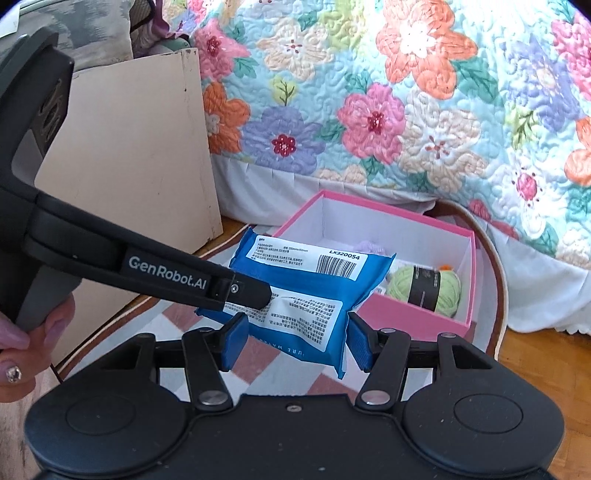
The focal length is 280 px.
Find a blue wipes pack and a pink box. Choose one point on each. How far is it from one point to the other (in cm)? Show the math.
Blue wipes pack: at (317, 284), depth ≈ 14.8 cm
Pink box: at (333, 220), depth ≈ 52.4 cm
Gap across the image ≈ 10.5 cm
Depth gap = 52.4 - 14.8 = 37.6 cm
Straight-line distance = sqrt(gap across the image^2 + depth gap^2) = sqrt(10.5^2 + 37.6^2) = 39.0 cm
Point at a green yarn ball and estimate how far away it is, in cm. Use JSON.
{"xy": [399, 285], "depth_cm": 37.5}
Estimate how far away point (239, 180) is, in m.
0.566
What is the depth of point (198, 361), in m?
0.072
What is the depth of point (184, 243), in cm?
50.7
